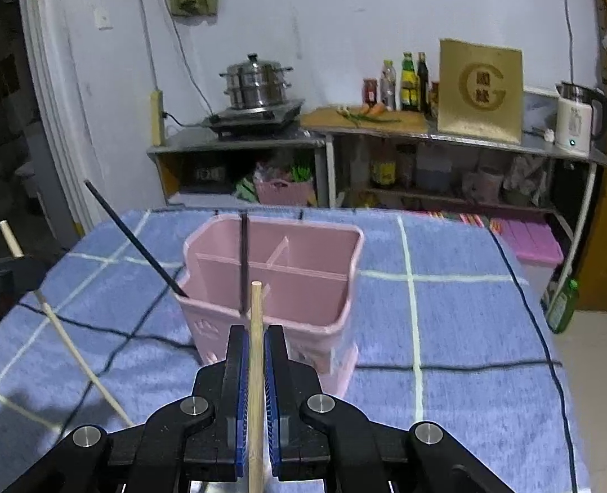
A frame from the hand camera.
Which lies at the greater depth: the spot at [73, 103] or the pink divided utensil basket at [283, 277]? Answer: The spot at [73, 103].
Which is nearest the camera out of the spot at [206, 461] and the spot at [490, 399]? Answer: The spot at [206, 461].
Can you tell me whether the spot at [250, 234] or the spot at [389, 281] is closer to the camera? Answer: The spot at [250, 234].
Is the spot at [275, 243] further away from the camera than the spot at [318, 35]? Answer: No.
